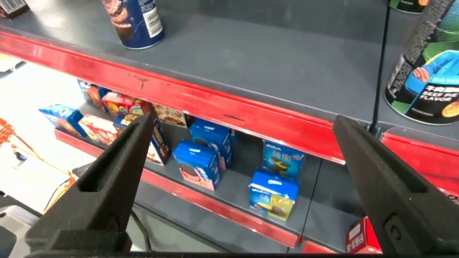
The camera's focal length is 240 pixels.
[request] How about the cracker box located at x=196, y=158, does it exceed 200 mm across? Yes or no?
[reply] No.
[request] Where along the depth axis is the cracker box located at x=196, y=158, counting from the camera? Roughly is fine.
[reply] About 536 mm.
